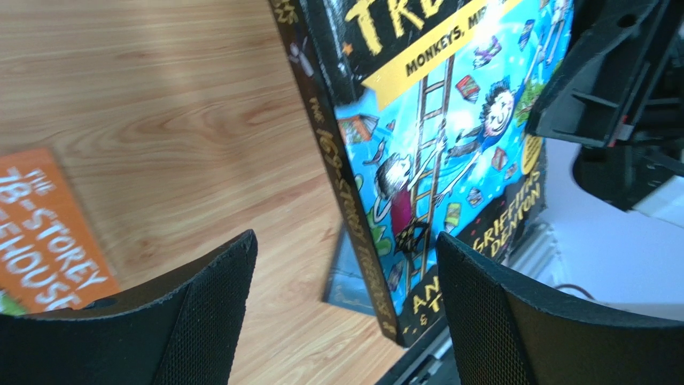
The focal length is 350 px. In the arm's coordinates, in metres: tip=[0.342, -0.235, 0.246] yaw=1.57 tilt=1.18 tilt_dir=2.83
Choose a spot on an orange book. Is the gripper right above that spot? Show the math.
Orange book: pixel (55, 274)
Spot straight below the gripper: (345, 239)
Error right in the picture ~ -0.107 m
Error up in the picture ~ -0.020 m
Picture right, in the arm's axes = (cos(yaw), sin(yaw)) = (cos(1.57), sin(1.57)) = (0.001, 1.000)
Picture up, in the arm's axes = (-sin(yaw), cos(yaw)) = (-1.000, 0.001)
Move = error right * picture right + error up * picture up = -0.107 * (0.001, 1.000) + (-0.020) * (-1.000, 0.001) = (0.020, -0.107) m
Target = tip + move = (0.342, -0.235) + (0.020, -0.107) = (0.362, -0.342) m
Distance to move = sqrt(0.020**2 + (-0.107)**2) = 0.109 m
Lined up (within 0.02 m)? 0.109 >= 0.02, so no
